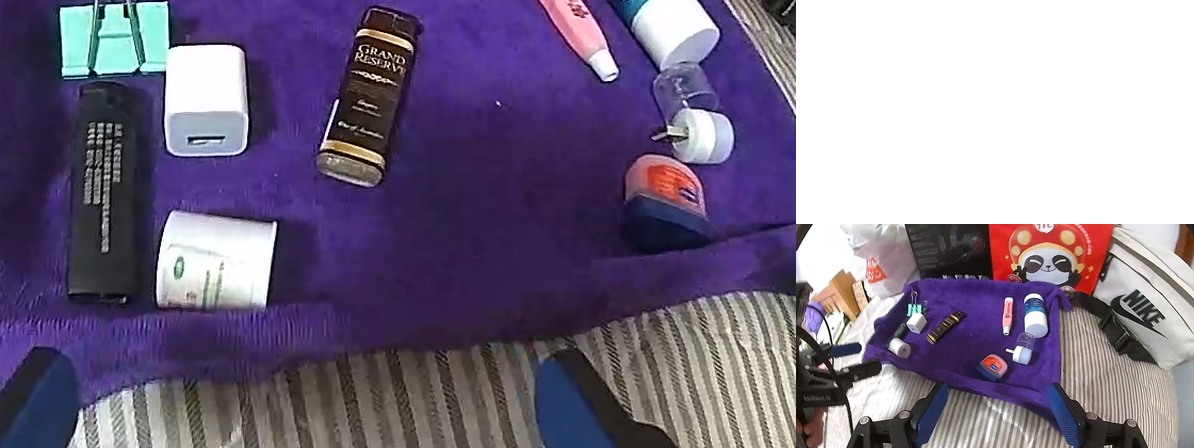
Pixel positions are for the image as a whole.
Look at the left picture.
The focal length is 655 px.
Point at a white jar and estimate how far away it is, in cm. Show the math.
Pixel: (215, 262)
Opposite edges: (158, 258), (270, 271)
Size in pixels = sqrt((270 - 158)**2 + (271 - 258)**2) = 113 px
Physical size ~ 3.1 cm
Depth = focal length * physical size / size in pixels = 655 * 3.1 / 113 = 18.0 cm
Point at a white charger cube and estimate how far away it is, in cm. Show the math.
Pixel: (207, 102)
Opposite edges: (207, 44), (207, 157)
Size in pixels = 157 - 44 = 113 px
Physical size ~ 3.8 cm
Depth = focal length * physical size / size in pixels = 655 * 3.8 / 113 = 22.0 cm
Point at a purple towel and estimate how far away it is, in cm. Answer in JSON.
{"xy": [425, 262], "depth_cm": 21.3}
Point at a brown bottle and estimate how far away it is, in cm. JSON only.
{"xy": [366, 96], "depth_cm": 23.2}
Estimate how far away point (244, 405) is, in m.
0.187
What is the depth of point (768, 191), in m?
0.236
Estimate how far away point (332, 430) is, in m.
0.186
